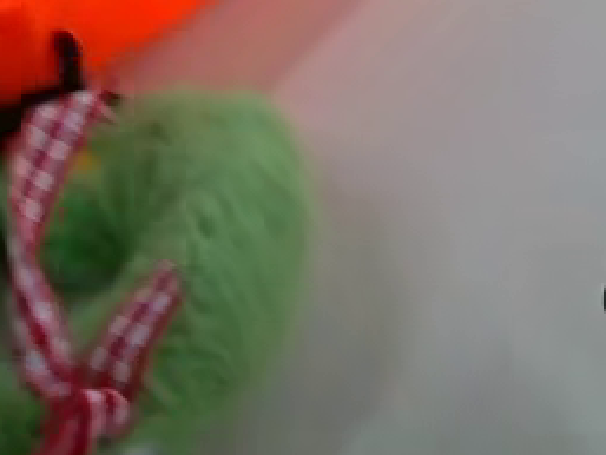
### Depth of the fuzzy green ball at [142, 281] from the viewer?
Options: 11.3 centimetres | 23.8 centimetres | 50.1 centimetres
11.3 centimetres

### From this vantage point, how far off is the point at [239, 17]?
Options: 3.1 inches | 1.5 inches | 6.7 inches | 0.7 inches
6.7 inches

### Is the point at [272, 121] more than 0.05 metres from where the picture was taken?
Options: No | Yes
Yes

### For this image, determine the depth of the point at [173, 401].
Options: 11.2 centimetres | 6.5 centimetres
11.2 centimetres

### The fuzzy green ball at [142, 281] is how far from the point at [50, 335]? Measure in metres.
0.015 metres.

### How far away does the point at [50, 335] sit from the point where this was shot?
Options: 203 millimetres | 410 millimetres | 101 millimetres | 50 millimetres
101 millimetres

